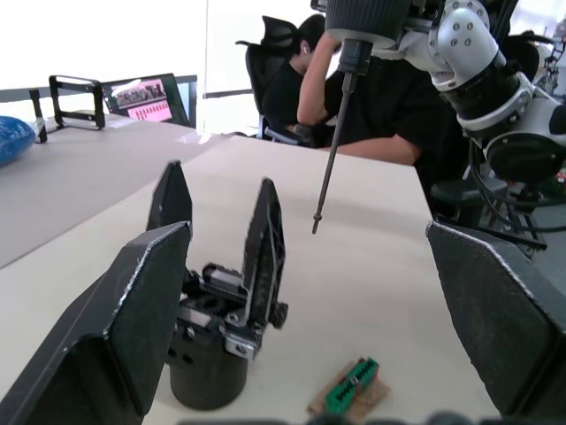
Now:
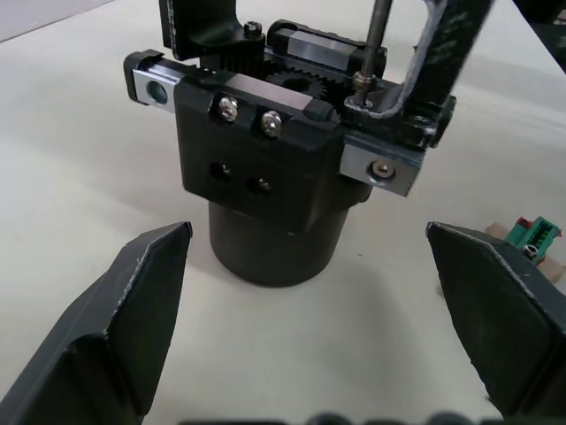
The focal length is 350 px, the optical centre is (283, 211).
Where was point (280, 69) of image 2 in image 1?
[205, 293]
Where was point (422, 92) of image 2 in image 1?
[253, 316]
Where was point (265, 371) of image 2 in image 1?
out of view
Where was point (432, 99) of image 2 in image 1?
[260, 317]
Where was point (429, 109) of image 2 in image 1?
[260, 320]
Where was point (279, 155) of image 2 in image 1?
[195, 346]
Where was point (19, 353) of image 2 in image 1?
out of view
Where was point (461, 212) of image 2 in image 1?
[332, 354]
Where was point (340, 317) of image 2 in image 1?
out of view
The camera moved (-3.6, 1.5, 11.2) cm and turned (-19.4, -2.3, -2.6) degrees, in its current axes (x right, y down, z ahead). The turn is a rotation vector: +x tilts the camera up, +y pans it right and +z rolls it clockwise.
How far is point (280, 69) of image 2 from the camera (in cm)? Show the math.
In image 1: (205, 293)
Lens distortion: small
Corrected for the turn = (205, 293) rotated by (19.4, 2.3, 2.6) degrees = (220, 170)
Shift in y = 170 - 69 = 101 px
Pixels from centre = 170 - 211 = -41 px
Depth = (focal length × move down - pixels from centre × move ahead) / shift = (350 × 1.5 - (-41) × 11.2) / 101 = (525 - (-459.2)) / 101 = 984.2 / 101 = 9.7 cm
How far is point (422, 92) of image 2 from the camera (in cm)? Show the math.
In image 1: (253, 316)
Lens distortion: small
Corrected for the turn = (253, 316) rotated by (19.4, 2.3, 2.6) degrees = (266, 193)
Shift in x = 266 - 422 = -156 px
Pixels from centre = 266 - 283 = -17 px
Depth = (focal length × move right - pixels from centre × move ahead) / shift = (350 × (-3.6) - (-17) × 11.2) / (-156) = (-1260 - (-190.4)) / (-156) = -1069.6 / (-156) = 6.9 cm
